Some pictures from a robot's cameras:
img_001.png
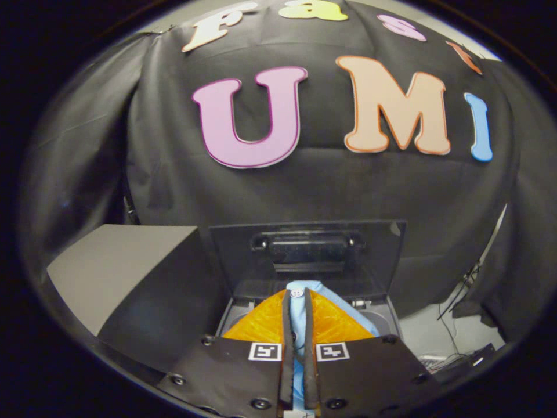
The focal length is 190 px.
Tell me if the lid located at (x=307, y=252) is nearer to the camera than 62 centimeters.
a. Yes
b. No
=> a
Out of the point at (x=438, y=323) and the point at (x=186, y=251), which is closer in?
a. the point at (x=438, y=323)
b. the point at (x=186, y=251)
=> b
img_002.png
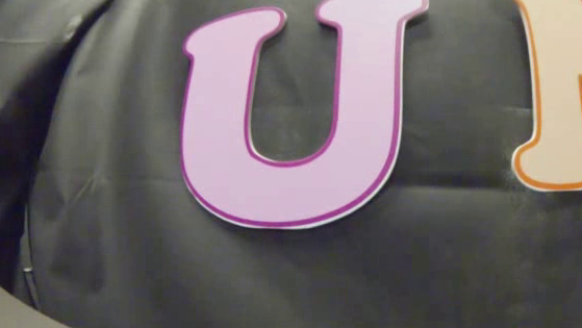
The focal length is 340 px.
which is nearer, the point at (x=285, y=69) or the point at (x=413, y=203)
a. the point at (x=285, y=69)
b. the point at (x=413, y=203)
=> b
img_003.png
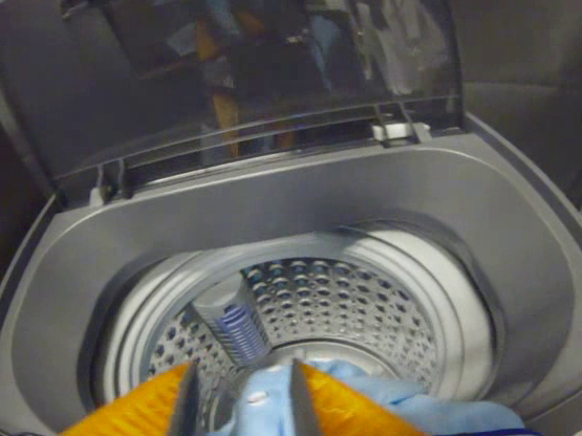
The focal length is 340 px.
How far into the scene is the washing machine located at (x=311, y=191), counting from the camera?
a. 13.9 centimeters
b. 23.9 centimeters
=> b
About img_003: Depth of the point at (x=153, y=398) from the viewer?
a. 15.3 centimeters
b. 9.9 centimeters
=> b
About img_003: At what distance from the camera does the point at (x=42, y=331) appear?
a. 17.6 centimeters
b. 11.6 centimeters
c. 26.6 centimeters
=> a
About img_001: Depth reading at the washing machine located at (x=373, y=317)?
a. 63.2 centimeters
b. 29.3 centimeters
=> b
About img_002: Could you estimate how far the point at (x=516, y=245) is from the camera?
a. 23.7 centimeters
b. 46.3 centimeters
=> a
